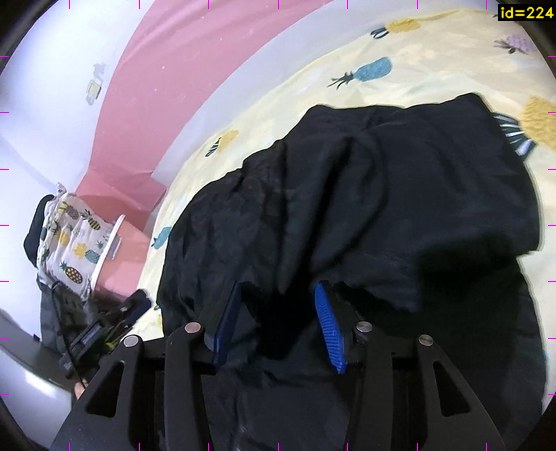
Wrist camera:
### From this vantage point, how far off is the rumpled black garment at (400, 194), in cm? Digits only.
12.2

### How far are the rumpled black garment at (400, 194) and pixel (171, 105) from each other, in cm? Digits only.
91.8

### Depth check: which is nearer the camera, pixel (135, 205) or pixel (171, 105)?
pixel (171, 105)

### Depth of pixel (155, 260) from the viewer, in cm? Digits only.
65.3

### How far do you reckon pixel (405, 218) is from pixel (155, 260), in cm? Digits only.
74.0

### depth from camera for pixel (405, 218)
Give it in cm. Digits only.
11.7

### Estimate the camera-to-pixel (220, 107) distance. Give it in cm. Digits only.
70.7

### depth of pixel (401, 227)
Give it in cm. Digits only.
11.7

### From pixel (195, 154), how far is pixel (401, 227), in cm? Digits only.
94.5

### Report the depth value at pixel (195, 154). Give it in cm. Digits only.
87.5

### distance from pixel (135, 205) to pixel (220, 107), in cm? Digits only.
100.8

